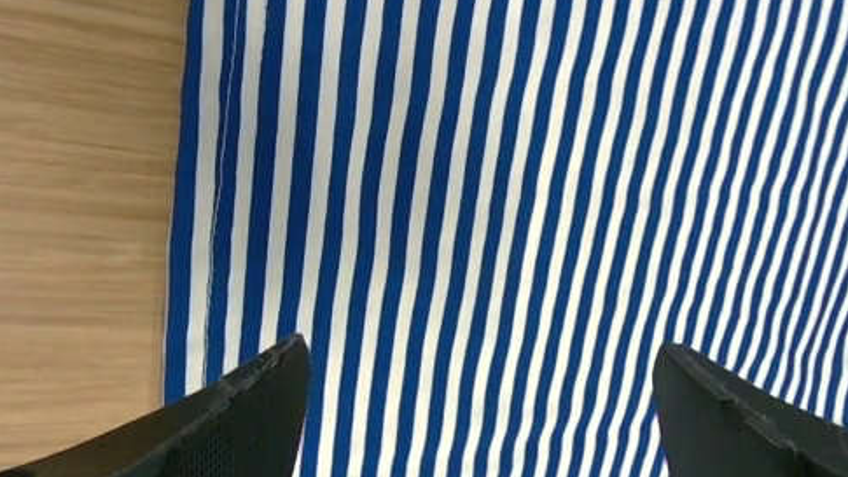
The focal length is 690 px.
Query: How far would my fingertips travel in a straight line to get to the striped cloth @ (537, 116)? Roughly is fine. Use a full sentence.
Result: From the end effector fingertips to the striped cloth @ (537, 116) it is 3 inches.
